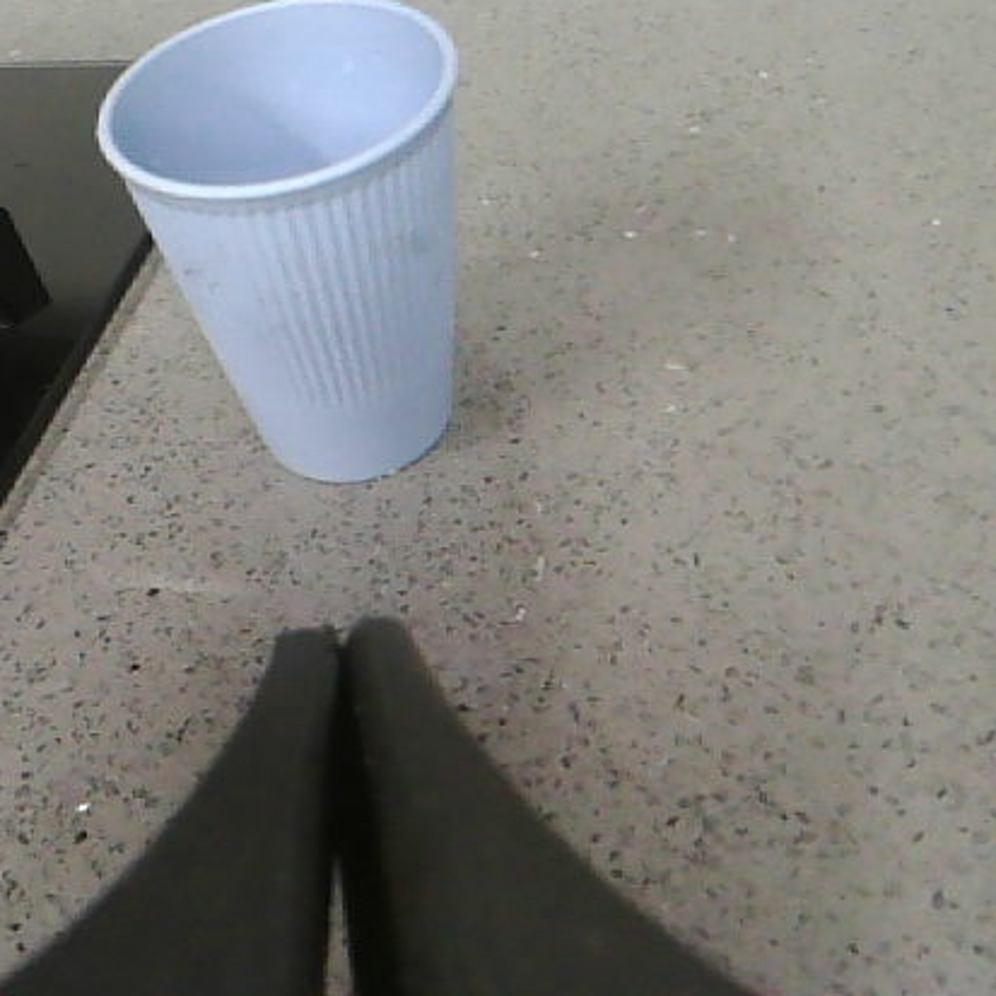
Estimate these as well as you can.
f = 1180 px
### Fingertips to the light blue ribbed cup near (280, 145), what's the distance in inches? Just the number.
8.4

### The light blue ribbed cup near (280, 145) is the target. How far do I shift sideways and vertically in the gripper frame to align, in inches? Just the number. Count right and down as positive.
-0.6, -0.9

